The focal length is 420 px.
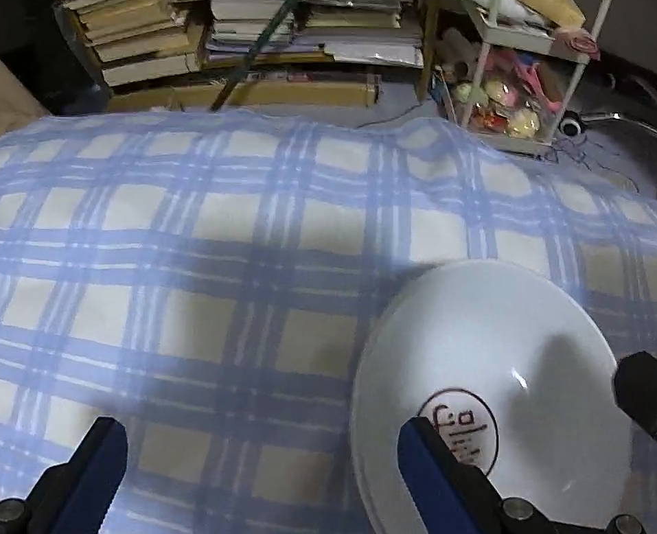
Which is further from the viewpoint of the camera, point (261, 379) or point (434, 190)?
point (434, 190)

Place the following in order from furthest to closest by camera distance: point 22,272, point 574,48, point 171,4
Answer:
point 171,4
point 574,48
point 22,272

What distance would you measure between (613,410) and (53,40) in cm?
99.5

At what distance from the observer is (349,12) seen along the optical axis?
2.310 feet

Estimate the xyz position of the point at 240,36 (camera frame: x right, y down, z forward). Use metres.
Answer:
(-0.148, -0.441, 0.705)

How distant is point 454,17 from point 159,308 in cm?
94.7

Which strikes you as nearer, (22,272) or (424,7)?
(22,272)

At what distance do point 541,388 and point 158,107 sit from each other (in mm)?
836

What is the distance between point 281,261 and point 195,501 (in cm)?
10.6

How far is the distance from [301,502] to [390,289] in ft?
0.299

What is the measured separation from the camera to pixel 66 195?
20.6 cm

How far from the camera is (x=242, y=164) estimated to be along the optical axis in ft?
0.708

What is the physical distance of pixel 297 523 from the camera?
0.132 m

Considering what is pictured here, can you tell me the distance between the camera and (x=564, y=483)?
0.130 m

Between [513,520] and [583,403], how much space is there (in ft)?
0.314

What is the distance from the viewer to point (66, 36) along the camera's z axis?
2.064ft

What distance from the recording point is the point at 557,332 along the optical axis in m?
0.145

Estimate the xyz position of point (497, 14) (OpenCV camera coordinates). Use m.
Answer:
(0.253, -0.363, 0.495)

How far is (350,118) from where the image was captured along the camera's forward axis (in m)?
0.814

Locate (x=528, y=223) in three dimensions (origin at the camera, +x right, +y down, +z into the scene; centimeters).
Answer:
(10.5, -2.4, 20.3)

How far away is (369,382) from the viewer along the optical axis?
0.111m

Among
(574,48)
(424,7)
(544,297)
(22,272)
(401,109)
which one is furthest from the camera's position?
(401,109)

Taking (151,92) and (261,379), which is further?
(151,92)
